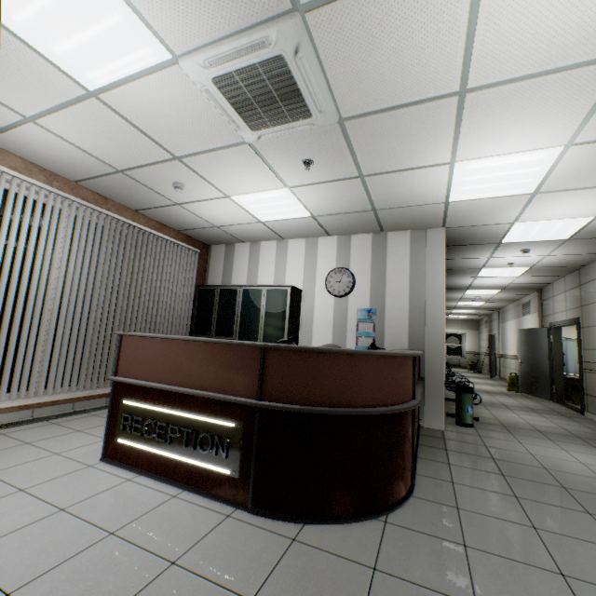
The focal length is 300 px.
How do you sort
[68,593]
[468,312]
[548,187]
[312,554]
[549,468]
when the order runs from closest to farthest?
[68,593]
[312,554]
[549,468]
[548,187]
[468,312]

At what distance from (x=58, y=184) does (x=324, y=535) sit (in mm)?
5230

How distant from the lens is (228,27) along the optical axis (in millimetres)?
1999

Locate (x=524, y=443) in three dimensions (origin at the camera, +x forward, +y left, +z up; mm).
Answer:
(4234, -3222, -2071)

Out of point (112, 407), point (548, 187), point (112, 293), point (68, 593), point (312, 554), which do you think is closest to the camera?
point (68, 593)

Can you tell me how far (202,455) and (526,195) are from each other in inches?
188

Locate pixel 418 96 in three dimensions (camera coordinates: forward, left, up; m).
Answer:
(2.45, -0.99, 1.65)

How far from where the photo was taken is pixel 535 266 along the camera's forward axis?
6.96 meters

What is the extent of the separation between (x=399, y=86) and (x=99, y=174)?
3.92 metres

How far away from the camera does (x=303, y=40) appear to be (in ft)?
6.62

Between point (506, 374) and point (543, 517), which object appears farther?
point (506, 374)

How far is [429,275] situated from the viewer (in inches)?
199

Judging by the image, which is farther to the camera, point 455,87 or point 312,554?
point 455,87

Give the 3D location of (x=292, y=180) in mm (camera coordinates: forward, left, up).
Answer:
(3881, 67, 1534)

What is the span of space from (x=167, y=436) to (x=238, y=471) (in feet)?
2.43

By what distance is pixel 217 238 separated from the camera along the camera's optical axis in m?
6.52

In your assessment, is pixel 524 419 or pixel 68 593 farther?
pixel 524 419

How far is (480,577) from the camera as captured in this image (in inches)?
66.0

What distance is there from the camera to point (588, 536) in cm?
213

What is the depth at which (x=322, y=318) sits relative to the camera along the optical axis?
18.7ft

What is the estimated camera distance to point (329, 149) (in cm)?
320

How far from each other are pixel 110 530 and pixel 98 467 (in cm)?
100

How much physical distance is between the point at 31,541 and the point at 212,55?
333cm
